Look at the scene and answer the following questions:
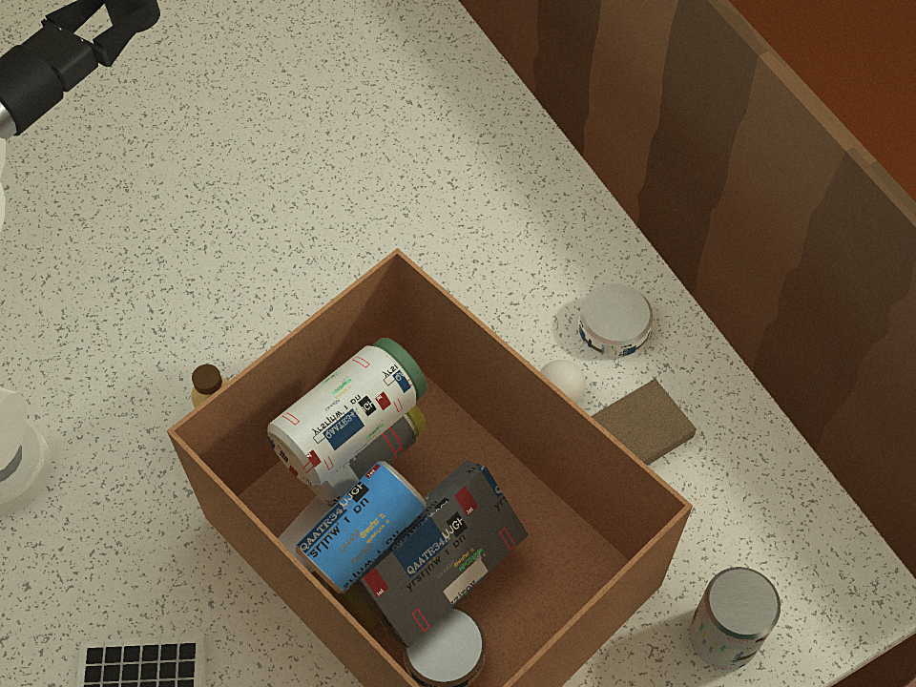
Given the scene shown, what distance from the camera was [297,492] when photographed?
4.746 feet

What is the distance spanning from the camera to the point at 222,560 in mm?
1411

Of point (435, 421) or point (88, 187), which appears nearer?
point (435, 421)

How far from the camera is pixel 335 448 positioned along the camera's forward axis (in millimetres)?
1246

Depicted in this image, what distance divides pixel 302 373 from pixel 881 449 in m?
0.70

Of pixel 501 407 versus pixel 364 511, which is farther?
pixel 501 407

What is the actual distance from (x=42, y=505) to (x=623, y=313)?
69.1 cm

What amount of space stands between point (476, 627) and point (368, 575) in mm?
139

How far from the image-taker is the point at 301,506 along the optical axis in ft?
4.72

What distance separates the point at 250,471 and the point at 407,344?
0.755 ft

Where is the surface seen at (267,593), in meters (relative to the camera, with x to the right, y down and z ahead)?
(-0.203, 0.267, 1.392)

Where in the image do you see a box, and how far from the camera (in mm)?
(647, 422), 1467 mm

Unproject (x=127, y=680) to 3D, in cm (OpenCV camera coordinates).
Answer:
(-33.7, 34.4, 133.2)

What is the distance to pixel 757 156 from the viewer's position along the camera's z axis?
4.974 feet

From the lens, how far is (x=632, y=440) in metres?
1.46

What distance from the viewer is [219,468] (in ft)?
4.49

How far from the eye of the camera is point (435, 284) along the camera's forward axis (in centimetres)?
132.5

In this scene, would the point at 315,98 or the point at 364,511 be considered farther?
the point at 315,98
